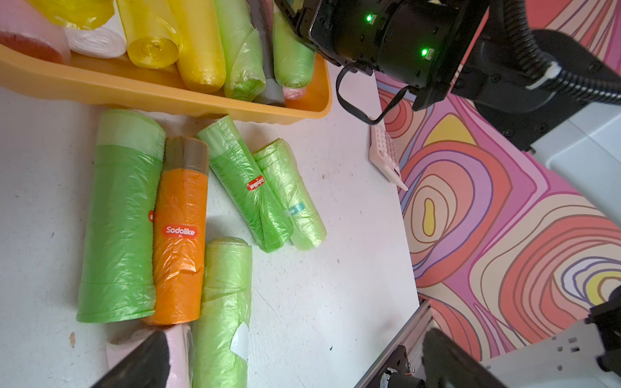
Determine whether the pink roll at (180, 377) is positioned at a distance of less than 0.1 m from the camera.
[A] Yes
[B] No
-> [B]
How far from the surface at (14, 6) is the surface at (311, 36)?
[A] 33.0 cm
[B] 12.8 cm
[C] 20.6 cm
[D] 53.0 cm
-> [C]
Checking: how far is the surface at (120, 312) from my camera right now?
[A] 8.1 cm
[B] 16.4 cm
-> [B]
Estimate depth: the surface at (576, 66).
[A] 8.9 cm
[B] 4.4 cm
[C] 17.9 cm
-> [C]
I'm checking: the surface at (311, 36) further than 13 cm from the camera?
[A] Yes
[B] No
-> [A]
